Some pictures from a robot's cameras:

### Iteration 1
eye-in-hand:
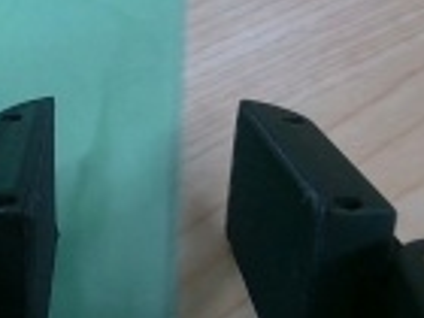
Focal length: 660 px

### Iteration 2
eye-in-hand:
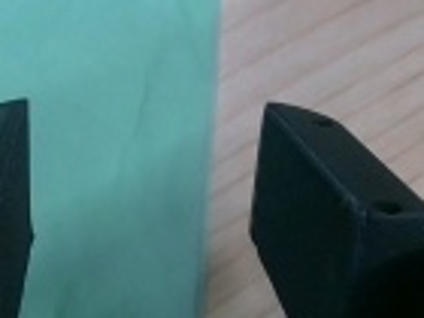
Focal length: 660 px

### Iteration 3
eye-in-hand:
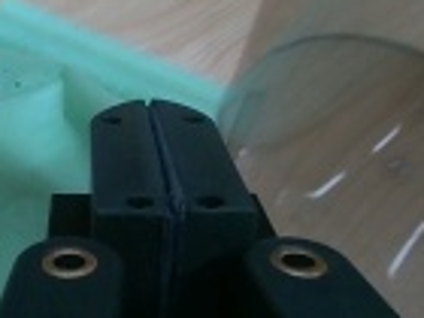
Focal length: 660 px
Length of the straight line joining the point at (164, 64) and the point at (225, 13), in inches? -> 1.8
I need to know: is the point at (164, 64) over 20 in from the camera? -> No
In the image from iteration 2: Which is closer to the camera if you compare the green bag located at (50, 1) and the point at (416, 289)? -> point at (416, 289)
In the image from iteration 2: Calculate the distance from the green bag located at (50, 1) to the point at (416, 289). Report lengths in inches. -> 3.6
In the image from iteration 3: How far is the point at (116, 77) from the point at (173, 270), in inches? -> 7.3
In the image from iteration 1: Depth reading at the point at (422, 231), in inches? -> 4.8
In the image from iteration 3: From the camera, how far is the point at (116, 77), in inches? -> 10.3
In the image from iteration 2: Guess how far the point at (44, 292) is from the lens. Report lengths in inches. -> 4.4
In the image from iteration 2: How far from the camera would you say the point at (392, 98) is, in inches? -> 5.6
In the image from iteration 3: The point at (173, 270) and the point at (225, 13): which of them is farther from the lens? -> point at (225, 13)
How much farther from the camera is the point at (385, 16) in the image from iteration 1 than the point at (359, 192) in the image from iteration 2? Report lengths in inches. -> 2.3
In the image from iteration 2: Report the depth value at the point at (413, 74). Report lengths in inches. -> 5.7
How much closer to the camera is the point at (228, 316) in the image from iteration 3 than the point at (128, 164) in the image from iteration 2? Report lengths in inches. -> 1.5
